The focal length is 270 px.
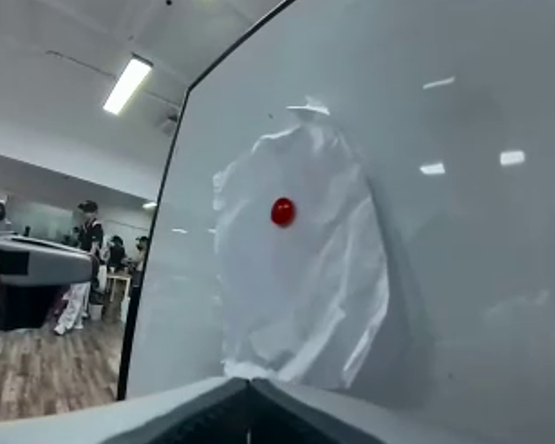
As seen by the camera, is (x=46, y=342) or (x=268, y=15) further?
(x=46, y=342)

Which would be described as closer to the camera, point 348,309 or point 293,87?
point 348,309

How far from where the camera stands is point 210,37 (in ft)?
8.932

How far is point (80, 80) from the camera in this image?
3220 millimetres

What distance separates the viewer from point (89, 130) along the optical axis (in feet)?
11.287

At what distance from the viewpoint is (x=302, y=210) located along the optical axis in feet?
0.901

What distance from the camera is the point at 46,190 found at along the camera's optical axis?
372.4 cm

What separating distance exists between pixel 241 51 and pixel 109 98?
9.884 feet

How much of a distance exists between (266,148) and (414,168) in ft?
0.661

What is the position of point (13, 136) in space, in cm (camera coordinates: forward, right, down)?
(274.4, -361.1, -128.1)

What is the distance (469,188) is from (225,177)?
311 mm

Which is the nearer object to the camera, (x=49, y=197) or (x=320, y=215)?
(x=320, y=215)

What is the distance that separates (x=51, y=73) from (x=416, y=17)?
4.731 metres

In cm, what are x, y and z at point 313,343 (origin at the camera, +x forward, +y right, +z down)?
(20.4, 3.0, 9.6)

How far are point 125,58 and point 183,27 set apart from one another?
1022 mm

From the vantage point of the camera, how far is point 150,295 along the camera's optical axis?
0.558 m

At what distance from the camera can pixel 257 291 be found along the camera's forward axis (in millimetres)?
291

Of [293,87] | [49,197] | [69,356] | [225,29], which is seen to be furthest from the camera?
[49,197]

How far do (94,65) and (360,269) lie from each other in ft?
14.517

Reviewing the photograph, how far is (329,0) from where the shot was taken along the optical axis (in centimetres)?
34.7

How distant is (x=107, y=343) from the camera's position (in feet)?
9.204

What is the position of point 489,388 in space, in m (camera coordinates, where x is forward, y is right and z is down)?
(0.121, 0.125, 0.093)

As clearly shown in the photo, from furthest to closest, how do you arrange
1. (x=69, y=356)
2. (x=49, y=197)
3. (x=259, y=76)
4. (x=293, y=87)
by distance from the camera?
(x=49, y=197) → (x=69, y=356) → (x=259, y=76) → (x=293, y=87)
